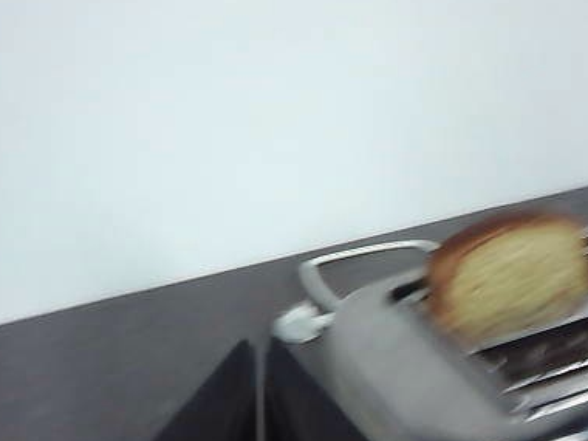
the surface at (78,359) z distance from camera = 69cm
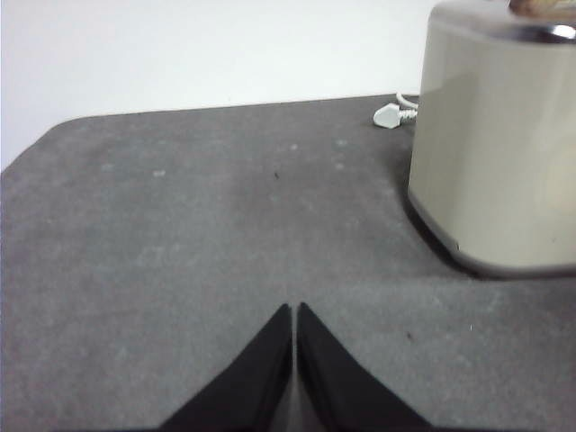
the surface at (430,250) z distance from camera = 35cm
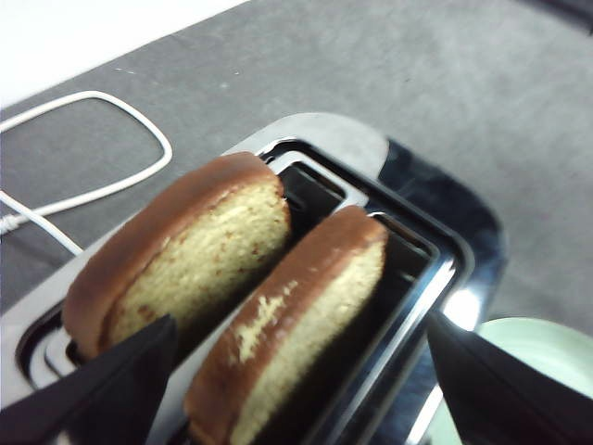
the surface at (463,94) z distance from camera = 60cm
